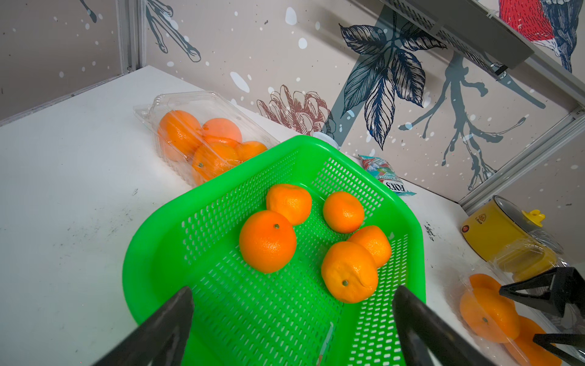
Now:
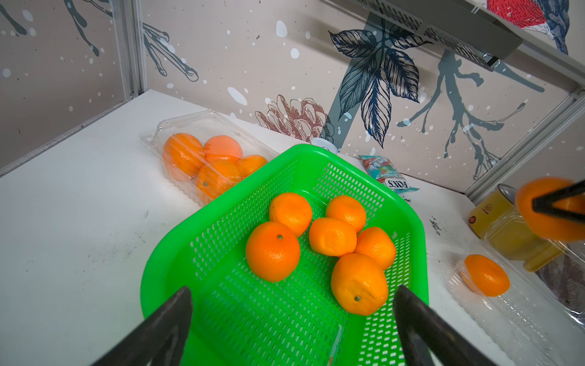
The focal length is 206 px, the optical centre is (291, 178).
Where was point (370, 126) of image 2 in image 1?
[372, 127]
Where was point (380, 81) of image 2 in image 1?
[386, 82]
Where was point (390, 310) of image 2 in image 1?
[385, 310]
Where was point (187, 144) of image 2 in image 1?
[185, 122]
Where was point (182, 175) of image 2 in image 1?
[178, 154]
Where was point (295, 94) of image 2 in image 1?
[299, 86]
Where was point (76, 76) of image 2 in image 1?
[69, 40]
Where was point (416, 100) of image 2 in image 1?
[420, 104]
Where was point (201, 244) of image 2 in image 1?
[193, 226]
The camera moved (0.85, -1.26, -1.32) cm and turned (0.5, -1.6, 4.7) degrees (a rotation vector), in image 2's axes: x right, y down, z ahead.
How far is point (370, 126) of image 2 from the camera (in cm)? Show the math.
Same point in image 1: (372, 127)
Lens distortion: small
With the camera's turn undone = (372, 127) rotated by (-0.5, 1.6, -4.7) degrees = (374, 122)
Disparity in x = 374 - 370 = 4 px, too small to triangulate
Depth by eye: about 67.5 cm
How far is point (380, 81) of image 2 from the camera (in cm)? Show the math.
Same point in image 1: (386, 82)
Lens distortion: small, but non-square pixels can throw off triangulation
Depth by eye: about 59.8 cm
